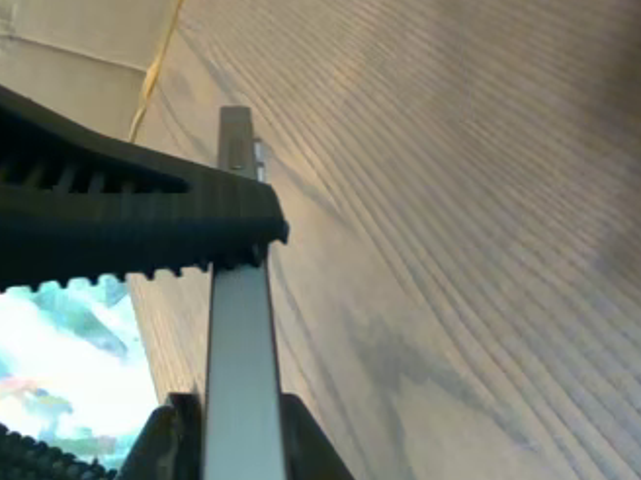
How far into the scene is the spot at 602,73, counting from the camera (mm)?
243 millimeters
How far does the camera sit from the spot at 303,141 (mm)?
406 millimeters
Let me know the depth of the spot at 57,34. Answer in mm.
633 millimeters
